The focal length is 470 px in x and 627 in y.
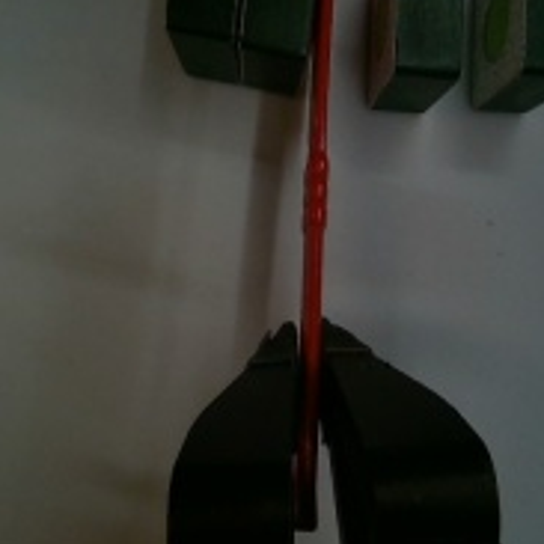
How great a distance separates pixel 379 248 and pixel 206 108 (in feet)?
0.265

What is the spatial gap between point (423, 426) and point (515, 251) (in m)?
0.135

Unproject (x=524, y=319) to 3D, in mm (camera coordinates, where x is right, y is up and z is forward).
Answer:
(105, -15, 188)

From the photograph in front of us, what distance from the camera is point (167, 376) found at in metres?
0.186

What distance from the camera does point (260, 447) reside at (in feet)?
0.256

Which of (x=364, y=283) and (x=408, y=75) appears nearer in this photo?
(x=408, y=75)

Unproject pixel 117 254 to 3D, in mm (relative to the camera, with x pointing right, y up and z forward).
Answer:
(-61, 5, 186)

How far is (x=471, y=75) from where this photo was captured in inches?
7.43

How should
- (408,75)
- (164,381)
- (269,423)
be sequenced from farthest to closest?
(164,381)
(408,75)
(269,423)

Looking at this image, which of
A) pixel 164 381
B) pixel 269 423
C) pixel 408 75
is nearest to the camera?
pixel 269 423

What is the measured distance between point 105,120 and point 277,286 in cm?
8.5

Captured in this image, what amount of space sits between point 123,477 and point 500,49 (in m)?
0.189

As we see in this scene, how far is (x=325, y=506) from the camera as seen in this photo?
0.184m

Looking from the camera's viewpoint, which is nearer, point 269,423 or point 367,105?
point 269,423

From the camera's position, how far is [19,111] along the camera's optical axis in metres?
0.187

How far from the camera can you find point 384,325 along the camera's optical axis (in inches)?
7.35

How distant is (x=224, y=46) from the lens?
0.485 feet

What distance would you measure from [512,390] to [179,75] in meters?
0.166

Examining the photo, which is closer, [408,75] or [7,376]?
[408,75]

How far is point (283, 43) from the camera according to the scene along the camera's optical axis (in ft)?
0.476

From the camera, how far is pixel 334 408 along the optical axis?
98 millimetres

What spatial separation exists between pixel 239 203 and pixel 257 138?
2.1 centimetres

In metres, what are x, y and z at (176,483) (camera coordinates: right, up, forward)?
(-0.015, -0.025, 0.072)
